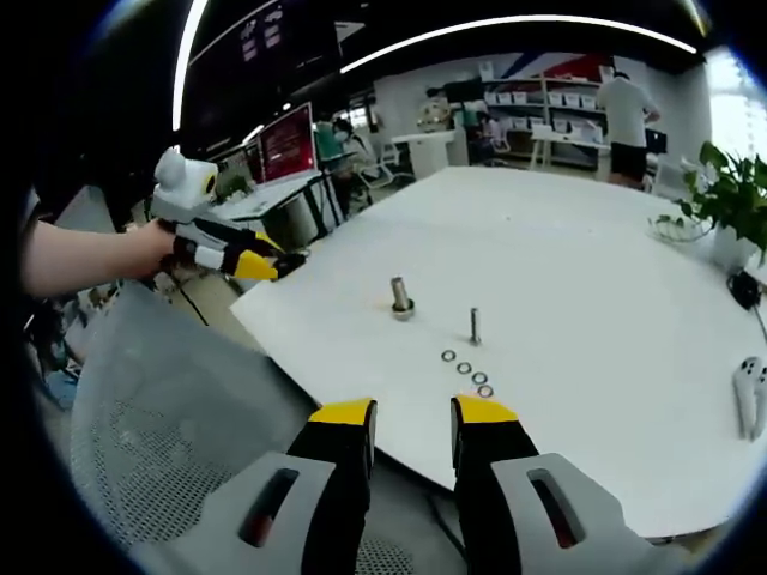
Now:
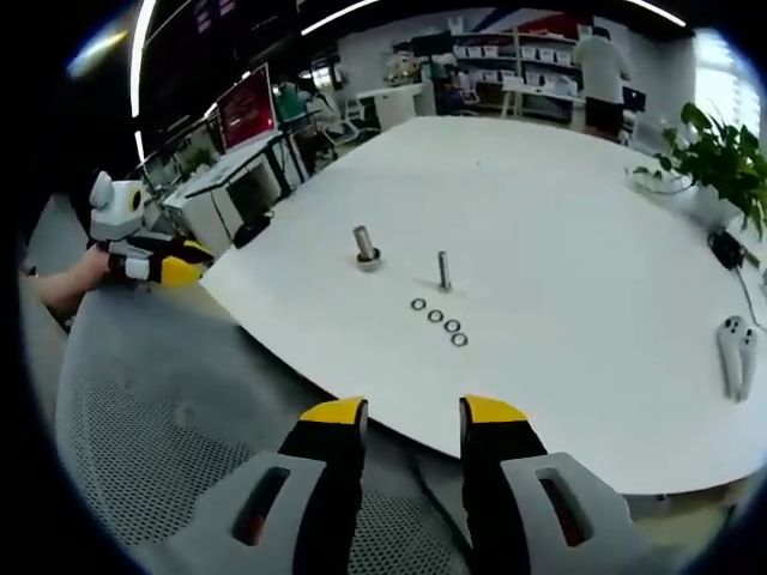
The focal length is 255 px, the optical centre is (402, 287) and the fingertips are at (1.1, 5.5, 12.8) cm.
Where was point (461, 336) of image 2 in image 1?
[487, 388]
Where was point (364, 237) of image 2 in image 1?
[401, 288]
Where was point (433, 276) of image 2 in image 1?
[464, 329]
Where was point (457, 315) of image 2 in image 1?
[484, 368]
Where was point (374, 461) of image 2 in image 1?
[391, 499]
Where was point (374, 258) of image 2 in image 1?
[408, 308]
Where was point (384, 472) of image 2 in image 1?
[401, 510]
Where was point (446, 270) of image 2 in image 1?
[477, 325]
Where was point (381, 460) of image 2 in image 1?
[399, 499]
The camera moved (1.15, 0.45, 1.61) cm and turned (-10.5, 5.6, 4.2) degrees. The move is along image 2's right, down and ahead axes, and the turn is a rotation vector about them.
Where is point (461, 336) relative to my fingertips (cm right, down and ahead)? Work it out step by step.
Same point in image 1: (487, 388)
Lens distortion: small
Corrected for the turn = (487, 388) rotated by (10.5, -5.6, -4.2) degrees = (462, 330)
Shift in y = 330 - 336 = -6 px, too small to triangulate
Estimated depth ≈ 27.6 cm
Right of the camera ≈ 6.6 cm
Down from the camera ≈ 5.6 cm
Offset = (right, down, depth) - fingertips = (6.6, 5.6, 27.6) - (1.1, 5.5, 12.8) = (5.5, 0.1, 14.8) cm
Between the fingers? no
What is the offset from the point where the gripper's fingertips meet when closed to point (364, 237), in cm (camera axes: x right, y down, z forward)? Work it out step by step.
Same point in image 1: (401, 288)
Lens distortion: small
Corrected for the turn = (401, 288) rotated by (10.5, -5.6, -4.2) degrees = (374, 242)
Shift in x = 374 - 364 = 10 px
Pixels from centre = 374 - 402 = -28 px
Depth = (focal length · move right - pixels from centre · move ahead) / shift = (255 · 1.15 - (-28) · 1.61) / 10 = (293.25 - (-45.08)) / 10 = 338.33 / 10 = 33.8 cm
Right of the camera = (x - centre x) · depth / focal length = (364 - 402) · 33.8 / 255 = -5.0 cm
Down from the camera = (y - centre y) · depth / focal length = (237 - 287) · 33.8 / 255 = -6.6 cm
Offset = (right, down, depth) - fingertips = (-5.0, -6.6, 33.8) - (1.1, 5.5, 12.8) = (-6.1, -12.1, 21.0) cm
Between the fingers? no
